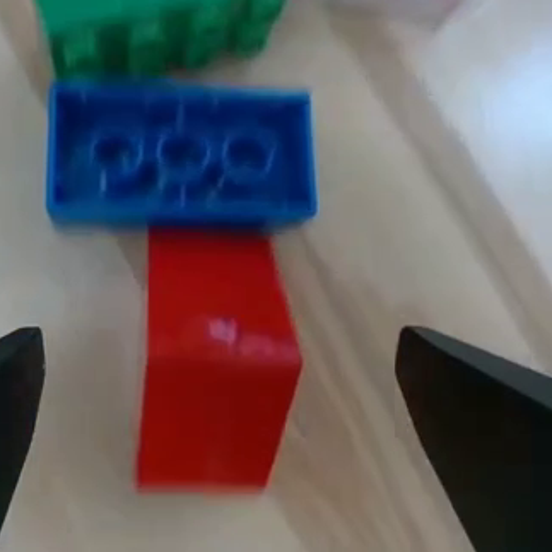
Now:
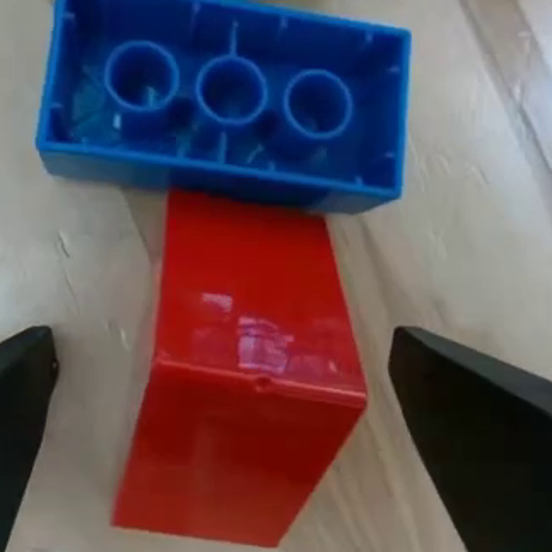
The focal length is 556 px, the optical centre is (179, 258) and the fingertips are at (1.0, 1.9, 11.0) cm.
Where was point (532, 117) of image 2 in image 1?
[425, 142]
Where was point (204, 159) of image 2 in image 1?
[170, 206]
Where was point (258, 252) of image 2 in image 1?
[216, 267]
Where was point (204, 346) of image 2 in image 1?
[183, 341]
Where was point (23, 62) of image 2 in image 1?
[23, 145]
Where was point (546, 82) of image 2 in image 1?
[434, 114]
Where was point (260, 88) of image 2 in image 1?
[204, 148]
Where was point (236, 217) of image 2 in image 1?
[199, 246]
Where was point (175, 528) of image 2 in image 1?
[183, 483]
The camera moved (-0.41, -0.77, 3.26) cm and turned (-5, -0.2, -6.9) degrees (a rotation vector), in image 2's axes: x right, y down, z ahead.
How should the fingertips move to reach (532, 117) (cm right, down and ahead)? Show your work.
Same point in image 1: (425, 142)
Lens distortion: small
Without the rotation = (425, 142) rotated by (5, 0.2, 6.9) degrees = (448, 122)
Shift in x = 448 - 532 = -84 px
Pixels from centre = 448 - 179 = 269 px
Depth = (focal length · move right - pixels from centre · move ahead) / shift = (556 · (-0.41) - 269 · 3.26) / (-84) = (-227.96 - 876.94) / (-84) = -1104.9 / (-84) = 13.2 cm
Right of the camera = (x - centre x) · depth / focal length = (532 - 179) · 13.2 / 556 = 8.4 cm
Down from the camera = (y - centre y) · depth / focal length = (117 - 258) · 13.2 / 556 = -3.3 cm
Offset = (right, down, depth) - fingertips = (8.4, -3.3, 13.2) - (1.0, 1.9, 11.0) = (7.4, -5.2, 2.2) cm
If I closed now, would that point be between the fingertips? no
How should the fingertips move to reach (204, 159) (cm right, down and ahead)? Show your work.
Same point in image 1: (170, 206)
Lens distortion: small
Without the rotation = (170, 206) rotated by (5, 0.2, 6.9) degrees = (181, 156)
Shift in x = 181 - 204 = -23 px
Pixels from centre = 181 - 179 = 2 px
Depth = (focal length · move right - pixels from centre · move ahead) / shift = (556 · (-0.41) - 2 · 3.26) / (-23) = (-227.96 - 6.52) / (-23) = -234.48 / (-23) = 10.2 cm
Right of the camera = (x - centre x) · depth / focal length = (204 - 179) · 10.2 / 556 = 0.5 cm
Down from the camera = (y - centre y) · depth / focal length = (159 - 258) · 10.2 / 556 = -1.8 cm
Offset = (right, down, depth) - fingertips = (0.5, -1.8, 10.2) - (1.0, 1.9, 11.0) = (-0.5, -3.7, -0.8) cm
If I closed now, would that point be between the fingertips? no
